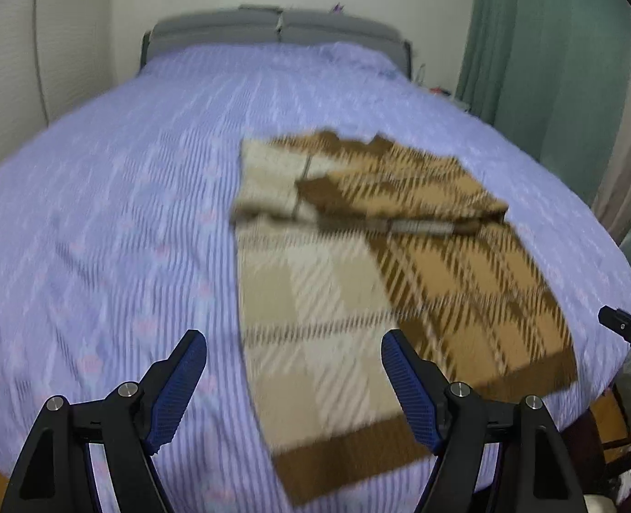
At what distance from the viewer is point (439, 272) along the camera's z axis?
0.842 feet

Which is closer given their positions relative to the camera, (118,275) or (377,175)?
(118,275)

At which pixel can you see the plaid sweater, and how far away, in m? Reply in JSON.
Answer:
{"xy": [398, 278], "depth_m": 0.244}

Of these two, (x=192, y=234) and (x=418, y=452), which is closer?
(x=418, y=452)

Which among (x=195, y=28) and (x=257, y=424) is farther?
(x=195, y=28)

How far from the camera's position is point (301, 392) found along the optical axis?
0.181m

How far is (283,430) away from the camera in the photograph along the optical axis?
6.47 inches

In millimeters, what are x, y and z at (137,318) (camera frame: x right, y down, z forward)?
(-146, 52, 197)

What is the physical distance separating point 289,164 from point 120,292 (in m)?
0.245

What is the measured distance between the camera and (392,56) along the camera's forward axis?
1539mm

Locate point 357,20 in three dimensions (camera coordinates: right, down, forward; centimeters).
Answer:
(33.3, -163.1, 143.7)

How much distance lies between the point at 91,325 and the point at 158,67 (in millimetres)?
1503

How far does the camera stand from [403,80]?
126.2 cm

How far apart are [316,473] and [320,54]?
1.679 metres

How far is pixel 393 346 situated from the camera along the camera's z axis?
10.2 centimetres

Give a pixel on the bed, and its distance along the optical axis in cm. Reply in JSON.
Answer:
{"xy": [114, 205], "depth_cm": 27.4}

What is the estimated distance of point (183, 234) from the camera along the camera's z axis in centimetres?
26.0

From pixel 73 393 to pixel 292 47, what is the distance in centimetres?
180.7

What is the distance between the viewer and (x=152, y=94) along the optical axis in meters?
0.645
